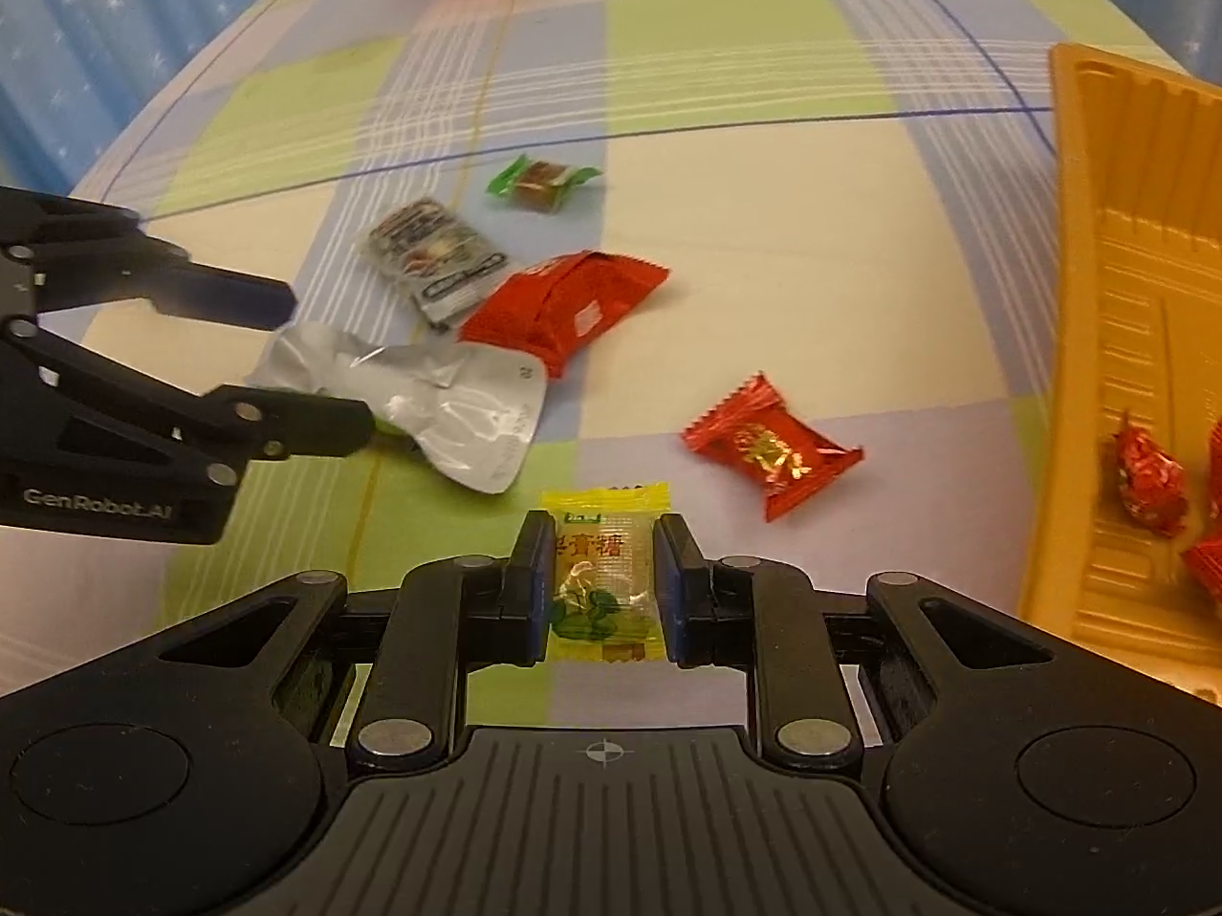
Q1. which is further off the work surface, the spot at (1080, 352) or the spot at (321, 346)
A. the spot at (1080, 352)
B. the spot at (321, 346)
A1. A. the spot at (1080, 352)

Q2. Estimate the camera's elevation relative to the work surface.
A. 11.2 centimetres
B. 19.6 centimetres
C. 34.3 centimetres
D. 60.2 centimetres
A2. B. 19.6 centimetres

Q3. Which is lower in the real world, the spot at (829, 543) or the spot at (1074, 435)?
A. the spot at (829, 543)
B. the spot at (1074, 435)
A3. A. the spot at (829, 543)

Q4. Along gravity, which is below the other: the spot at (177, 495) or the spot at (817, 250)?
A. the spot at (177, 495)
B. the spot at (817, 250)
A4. B. the spot at (817, 250)

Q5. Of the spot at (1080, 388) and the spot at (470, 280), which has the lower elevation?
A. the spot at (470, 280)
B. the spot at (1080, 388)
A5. A. the spot at (470, 280)

